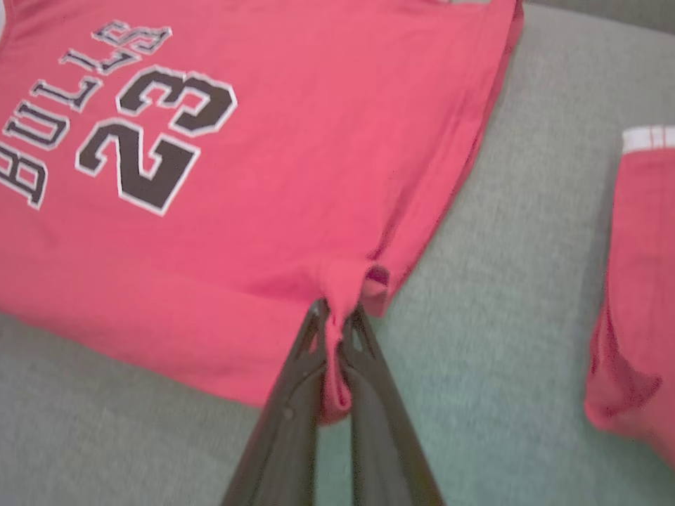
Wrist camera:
### In three-dimensional space, how far apart are the spot at 368,91 and the spot at 516,418?
They're about 7.5 inches apart.

### What is the depth value of the spot at 516,418?
About 5.6 inches from the camera.

### which is nearer, the spot at 19,93 or the spot at 70,178
The spot at 70,178, it seems.

### Which has the lower depth value, the spot at 460,335 or the spot at 368,91?
That would be the spot at 460,335.

### How far is the spot at 66,296 from me, looking through this camera?
Maybe 6.1 inches.

